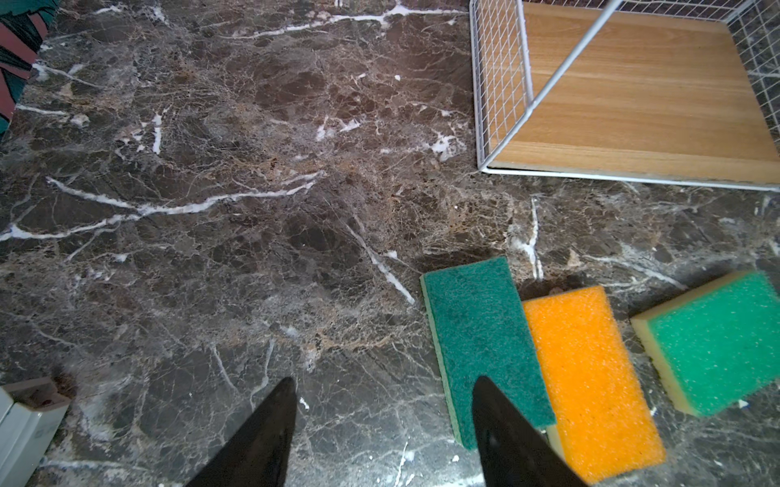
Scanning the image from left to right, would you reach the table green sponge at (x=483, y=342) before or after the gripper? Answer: after
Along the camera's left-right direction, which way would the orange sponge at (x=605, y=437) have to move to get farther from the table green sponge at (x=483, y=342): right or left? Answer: right
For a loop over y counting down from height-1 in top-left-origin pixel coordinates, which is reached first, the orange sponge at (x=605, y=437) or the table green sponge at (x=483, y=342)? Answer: the orange sponge
